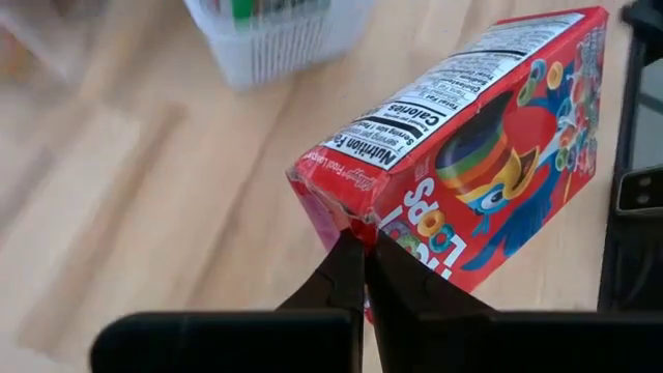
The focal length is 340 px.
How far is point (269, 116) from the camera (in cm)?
28.4
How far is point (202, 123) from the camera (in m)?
0.271
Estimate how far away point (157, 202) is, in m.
0.251
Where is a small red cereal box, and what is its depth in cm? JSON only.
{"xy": [452, 170], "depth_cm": 11.4}
